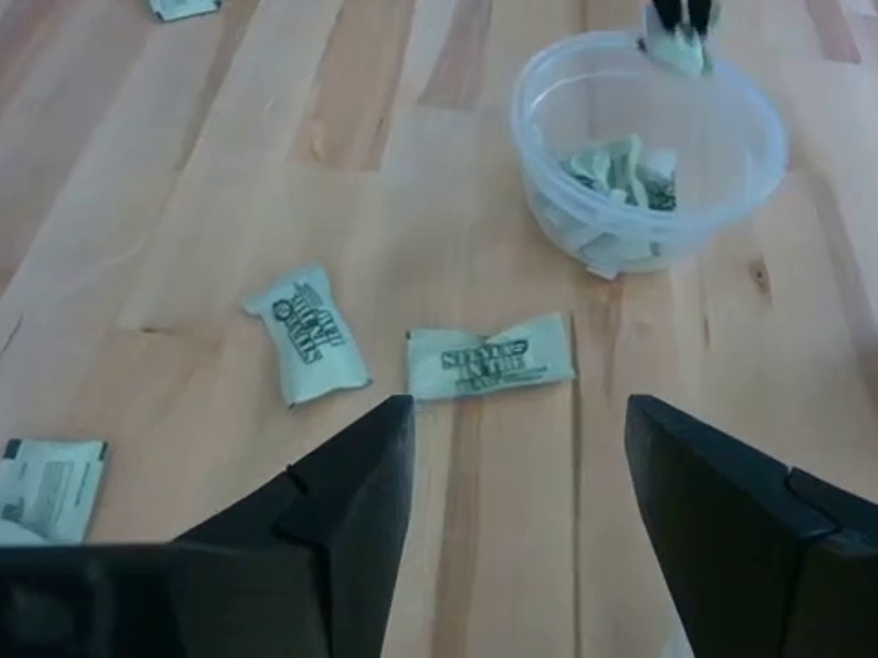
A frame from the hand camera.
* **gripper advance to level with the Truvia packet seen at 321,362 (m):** 0.099
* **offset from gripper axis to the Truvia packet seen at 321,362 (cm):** 6.7 left, 3.1 down
